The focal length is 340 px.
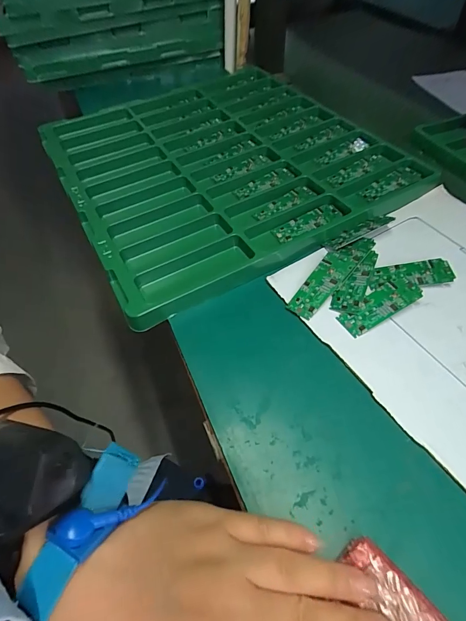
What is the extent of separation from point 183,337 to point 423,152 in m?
0.378

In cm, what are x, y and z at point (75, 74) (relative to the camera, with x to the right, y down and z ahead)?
(-27.0, -40.4, 58.3)

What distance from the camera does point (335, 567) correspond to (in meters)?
0.176

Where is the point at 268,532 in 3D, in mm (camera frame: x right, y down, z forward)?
(19, 119, 183)

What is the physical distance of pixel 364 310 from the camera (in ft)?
0.952

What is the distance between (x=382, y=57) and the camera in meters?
0.796

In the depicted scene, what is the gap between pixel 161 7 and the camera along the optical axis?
54.5cm

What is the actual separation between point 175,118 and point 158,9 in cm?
20.4

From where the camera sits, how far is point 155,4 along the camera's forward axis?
53.8cm

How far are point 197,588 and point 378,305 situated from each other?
0.235 meters

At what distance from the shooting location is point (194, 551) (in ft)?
0.549

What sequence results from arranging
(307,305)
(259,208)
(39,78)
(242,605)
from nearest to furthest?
(242,605)
(307,305)
(259,208)
(39,78)

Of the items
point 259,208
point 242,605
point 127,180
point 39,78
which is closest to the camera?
point 242,605

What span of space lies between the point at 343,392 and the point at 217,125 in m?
0.398

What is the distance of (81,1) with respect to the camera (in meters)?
0.526

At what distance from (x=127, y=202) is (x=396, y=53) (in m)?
0.787

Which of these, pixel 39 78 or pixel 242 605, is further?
pixel 39 78

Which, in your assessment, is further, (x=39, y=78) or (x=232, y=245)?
(x=39, y=78)

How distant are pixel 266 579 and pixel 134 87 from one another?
72.9cm

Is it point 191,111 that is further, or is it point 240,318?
point 191,111

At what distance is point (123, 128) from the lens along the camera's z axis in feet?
1.610

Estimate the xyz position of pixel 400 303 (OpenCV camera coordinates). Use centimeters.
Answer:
(14.1, -0.6, 28.8)

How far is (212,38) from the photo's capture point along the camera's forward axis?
59.9cm
